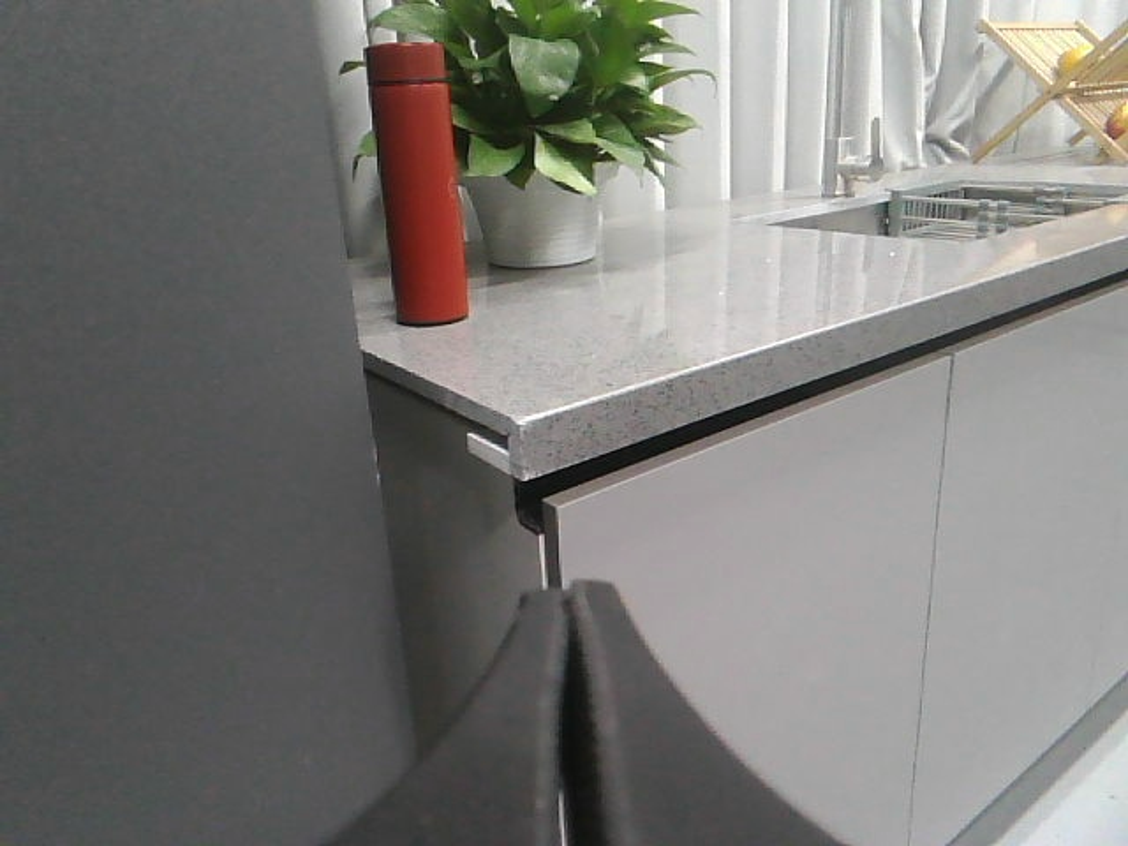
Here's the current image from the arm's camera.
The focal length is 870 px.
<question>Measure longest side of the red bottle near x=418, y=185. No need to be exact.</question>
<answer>Estimated 0.25 m.</answer>
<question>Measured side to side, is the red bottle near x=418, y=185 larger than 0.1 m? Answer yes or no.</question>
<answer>No</answer>
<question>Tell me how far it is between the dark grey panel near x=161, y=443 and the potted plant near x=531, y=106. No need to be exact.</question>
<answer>Best guess: 0.59 m.</answer>
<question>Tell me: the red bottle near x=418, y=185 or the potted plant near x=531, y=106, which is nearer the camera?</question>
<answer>The red bottle is nearer.</answer>
